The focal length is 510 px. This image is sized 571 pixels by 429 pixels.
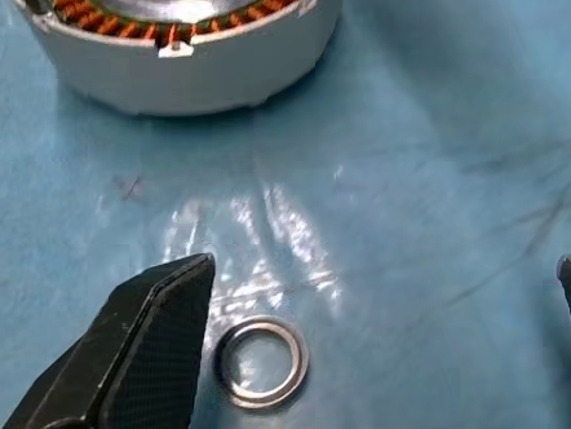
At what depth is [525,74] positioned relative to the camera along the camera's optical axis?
0.523ft

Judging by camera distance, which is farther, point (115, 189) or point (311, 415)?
point (115, 189)

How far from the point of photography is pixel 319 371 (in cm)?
11.5

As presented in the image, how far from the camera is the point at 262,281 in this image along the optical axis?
0.413ft

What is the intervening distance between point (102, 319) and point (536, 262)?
10.3 centimetres

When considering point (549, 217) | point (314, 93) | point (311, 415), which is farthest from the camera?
point (314, 93)

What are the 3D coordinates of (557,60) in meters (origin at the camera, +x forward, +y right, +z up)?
(0.163, 0.090, 0.051)

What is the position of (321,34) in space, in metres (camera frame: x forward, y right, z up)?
(0.143, 0.010, 0.050)

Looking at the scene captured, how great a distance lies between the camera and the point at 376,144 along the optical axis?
14.6 centimetres

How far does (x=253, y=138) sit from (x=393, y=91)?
0.151ft

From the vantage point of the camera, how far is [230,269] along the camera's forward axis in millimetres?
128

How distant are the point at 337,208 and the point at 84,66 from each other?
2.88 inches

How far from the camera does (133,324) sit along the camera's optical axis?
7.2 cm

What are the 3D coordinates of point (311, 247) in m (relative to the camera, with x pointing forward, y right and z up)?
(0.130, 0.007, -0.009)

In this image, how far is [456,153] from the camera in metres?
0.144

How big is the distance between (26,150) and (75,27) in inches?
1.52

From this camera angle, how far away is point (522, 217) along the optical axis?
0.132 metres

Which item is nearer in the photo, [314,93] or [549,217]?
[549,217]

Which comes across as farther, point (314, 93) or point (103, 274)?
point (314, 93)

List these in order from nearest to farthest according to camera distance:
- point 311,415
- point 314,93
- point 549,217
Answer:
point 311,415, point 549,217, point 314,93

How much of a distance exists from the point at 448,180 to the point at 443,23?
0.066 metres

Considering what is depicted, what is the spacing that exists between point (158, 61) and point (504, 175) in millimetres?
96

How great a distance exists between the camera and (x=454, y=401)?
0.363 ft
